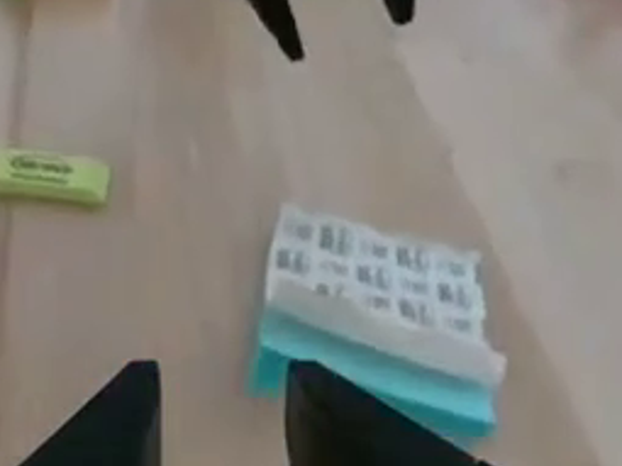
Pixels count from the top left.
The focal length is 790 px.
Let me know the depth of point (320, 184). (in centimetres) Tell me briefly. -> Point (320, 184) is at a depth of 33.8 cm.
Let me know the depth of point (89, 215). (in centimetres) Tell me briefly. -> Point (89, 215) is at a depth of 29.4 cm.
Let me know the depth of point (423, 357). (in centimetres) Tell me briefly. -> Point (423, 357) is at a depth of 26.4 cm.
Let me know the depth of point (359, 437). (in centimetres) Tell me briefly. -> Point (359, 437) is at a depth of 8.1 cm.
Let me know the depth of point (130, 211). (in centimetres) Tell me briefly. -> Point (130, 211) is at a depth of 30.0 cm.
